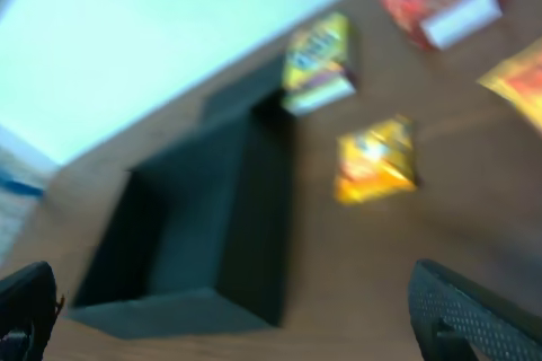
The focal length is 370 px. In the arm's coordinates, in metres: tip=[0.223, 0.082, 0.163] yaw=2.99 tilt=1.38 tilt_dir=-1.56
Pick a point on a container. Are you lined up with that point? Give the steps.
Container: pixel (196, 226)
Where the gripper would land if lowered vertically: below the image
Error right in the image ≈ -0.190 m
Error up in the image ≈ 0.232 m
Image right, in the arm's axes = (cos(yaw), sin(yaw)) = (cos(2.99), sin(2.99)) = (-0.989, 0.151)
Image up, in the arm's axes = (-sin(yaw), cos(yaw)) = (-0.151, -0.989)
Move = error right × image right + error up × image up = -0.190 × (-0.989, 0.151) + 0.232 × (-0.151, -0.989) = (0.153, -0.258) m
Goal = tip + move = (0.223, 0.082) + (0.153, -0.258) = (0.376, -0.176) m
Distance to move = √(0.153² + (-0.258)²) = 0.300 m
Lined up (within 0.02 m)? 0.300 ≥ 0.02, so no
